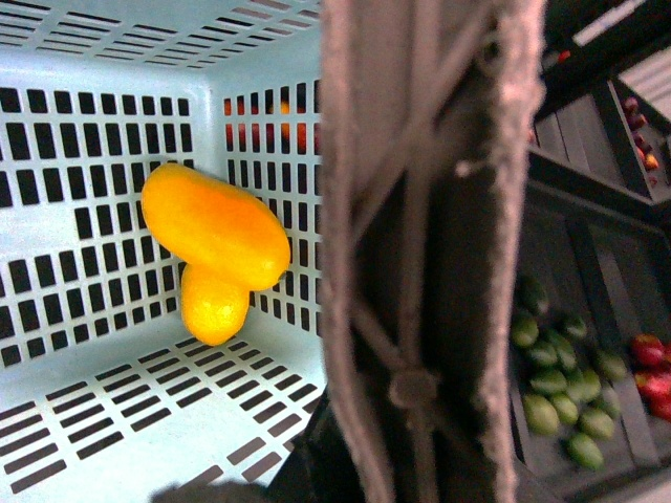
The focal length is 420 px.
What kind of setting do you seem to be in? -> It looks like a produce display area, with fruit or vegetables set out in dark bins.
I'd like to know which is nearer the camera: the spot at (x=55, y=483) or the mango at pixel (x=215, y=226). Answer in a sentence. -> Between the spot at (x=55, y=483) and the mango at pixel (x=215, y=226), the one closer to the camera is the spot at (x=55, y=483).
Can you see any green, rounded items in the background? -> Yes, there is a group of green, rounded items on the right side of the view.
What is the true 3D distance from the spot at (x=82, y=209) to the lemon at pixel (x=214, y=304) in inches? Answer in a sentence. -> The Euclidean distance from the spot at (x=82, y=209) to the lemon at pixel (x=214, y=304) measures 4.2 in.
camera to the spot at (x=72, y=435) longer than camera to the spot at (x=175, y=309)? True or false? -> False
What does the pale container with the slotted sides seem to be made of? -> It seems to be made of plastic.
